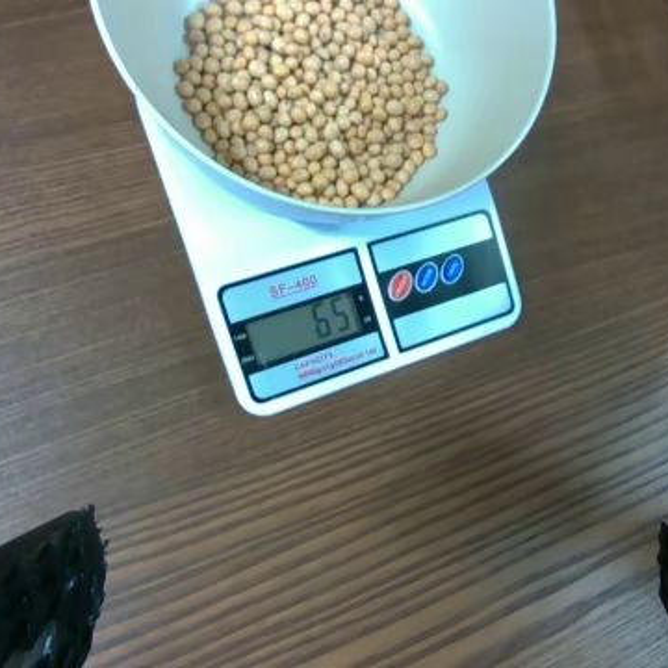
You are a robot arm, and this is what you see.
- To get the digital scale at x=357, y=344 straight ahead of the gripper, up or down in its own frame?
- down
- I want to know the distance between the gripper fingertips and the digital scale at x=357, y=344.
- 20 cm
